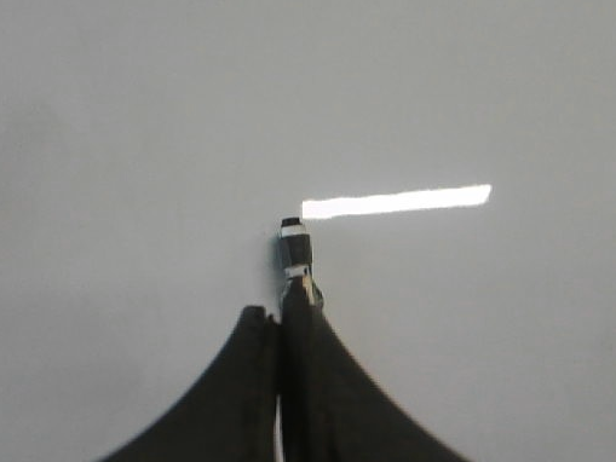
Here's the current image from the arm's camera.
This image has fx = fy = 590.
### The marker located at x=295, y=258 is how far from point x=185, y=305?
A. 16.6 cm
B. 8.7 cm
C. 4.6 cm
B

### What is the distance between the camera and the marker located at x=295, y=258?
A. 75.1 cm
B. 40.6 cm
B

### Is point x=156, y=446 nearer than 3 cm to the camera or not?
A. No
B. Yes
A

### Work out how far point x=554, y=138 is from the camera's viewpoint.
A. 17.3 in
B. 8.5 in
A

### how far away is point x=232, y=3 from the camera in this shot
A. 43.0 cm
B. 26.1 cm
A

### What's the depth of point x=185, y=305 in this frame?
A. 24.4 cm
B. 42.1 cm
B

